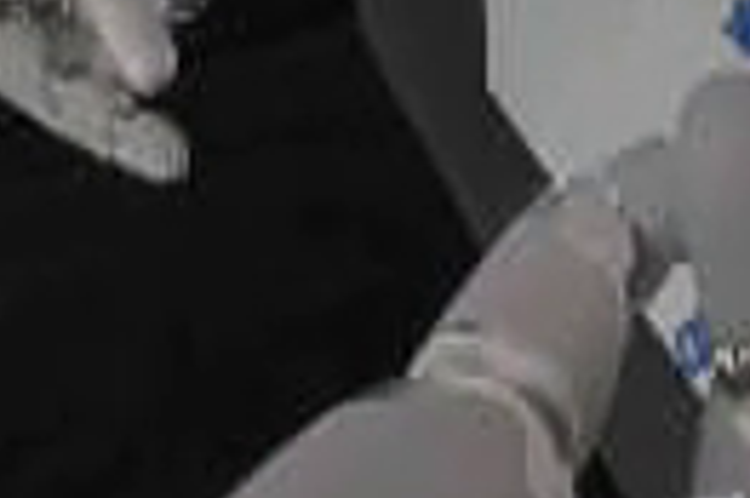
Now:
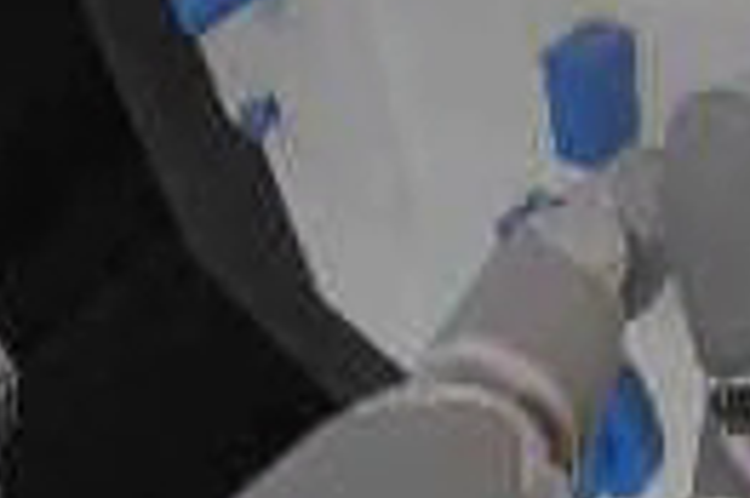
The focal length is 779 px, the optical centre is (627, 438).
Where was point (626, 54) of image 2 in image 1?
out of view
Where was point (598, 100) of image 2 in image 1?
out of view
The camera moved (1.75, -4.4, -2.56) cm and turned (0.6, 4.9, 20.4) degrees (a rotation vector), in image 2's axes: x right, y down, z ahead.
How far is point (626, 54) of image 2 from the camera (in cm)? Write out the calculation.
In image 1: out of view, so can't triangulate
Estimated depth ≈ 15.4 cm
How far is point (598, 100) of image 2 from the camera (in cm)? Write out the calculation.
In image 1: out of view, so can't triangulate
Estimated depth ≈ 15.3 cm
